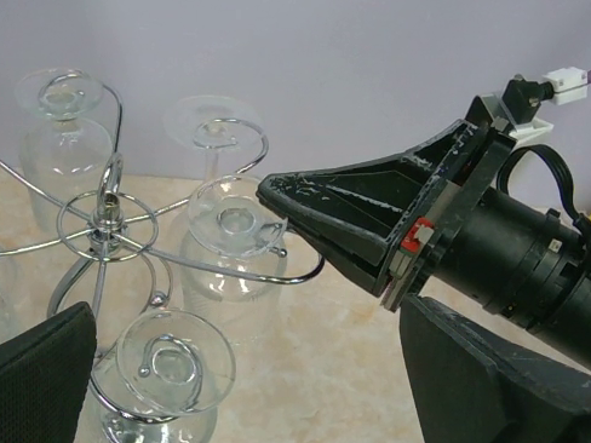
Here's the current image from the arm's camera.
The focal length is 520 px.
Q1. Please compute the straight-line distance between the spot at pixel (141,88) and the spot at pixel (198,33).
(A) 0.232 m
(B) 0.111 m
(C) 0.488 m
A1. B

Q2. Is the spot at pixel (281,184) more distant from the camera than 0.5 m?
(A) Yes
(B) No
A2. B

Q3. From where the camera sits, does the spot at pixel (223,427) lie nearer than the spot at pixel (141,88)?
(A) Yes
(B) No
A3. A

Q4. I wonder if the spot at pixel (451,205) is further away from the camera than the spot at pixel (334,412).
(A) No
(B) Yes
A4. A

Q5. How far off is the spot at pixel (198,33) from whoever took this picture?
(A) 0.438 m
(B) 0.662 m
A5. B

